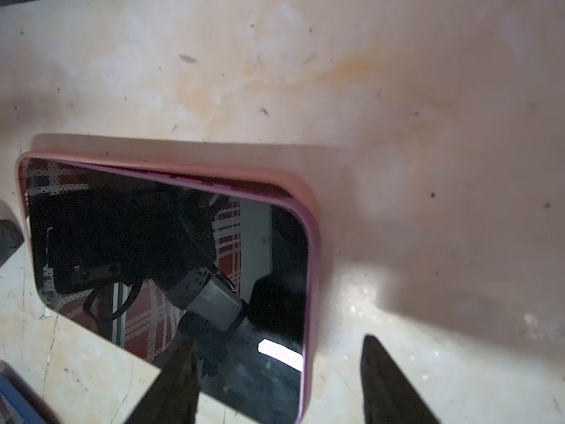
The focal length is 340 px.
Q1. Tool tip moves 1.6 cm along its heading. Still short of the pink case @ (237,182) afterwards?
A) No B) Yes
A1. B) Yes

Q2. The pink case @ (237,182): how far above or below the gripper axis, as the wrist camera sees it?
A) 3.3 cm down B) 3.3 cm up
A2. B) 3.3 cm up

Q3. The pink case @ (237,182) - right of the hand or not?
A) No B) Yes
A3. A) No

